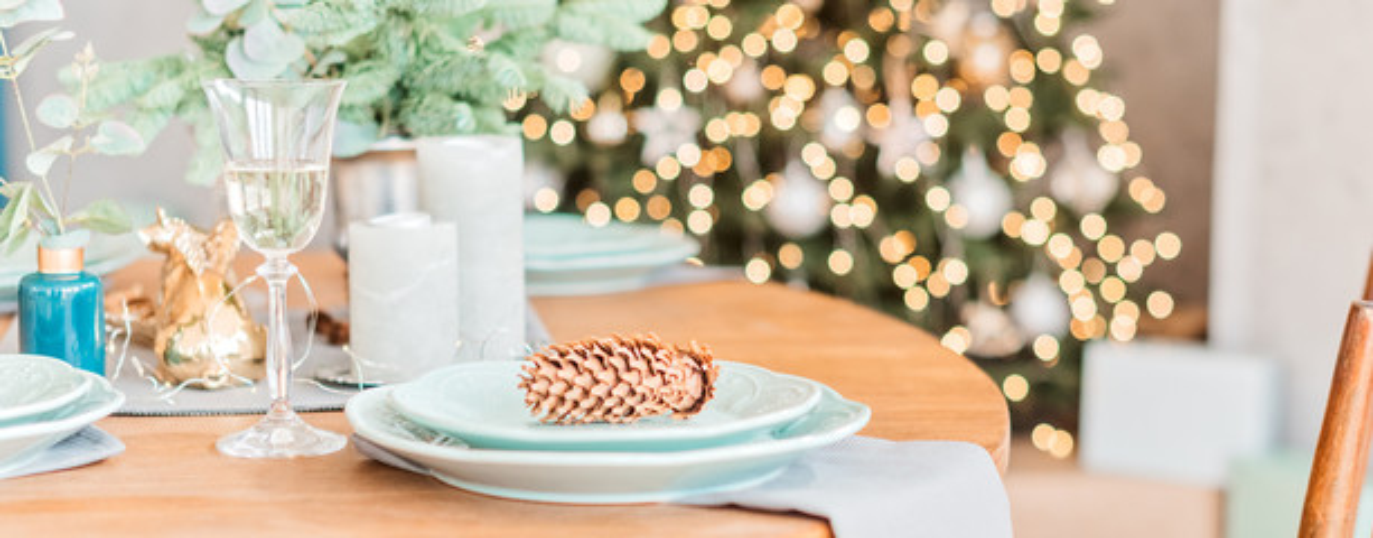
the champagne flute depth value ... 4 ft
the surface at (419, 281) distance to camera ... 5 ft
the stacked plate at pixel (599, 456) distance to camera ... 4 ft
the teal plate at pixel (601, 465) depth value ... 4 ft
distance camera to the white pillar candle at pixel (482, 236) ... 5 ft
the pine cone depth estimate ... 4 ft
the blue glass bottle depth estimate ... 4 ft
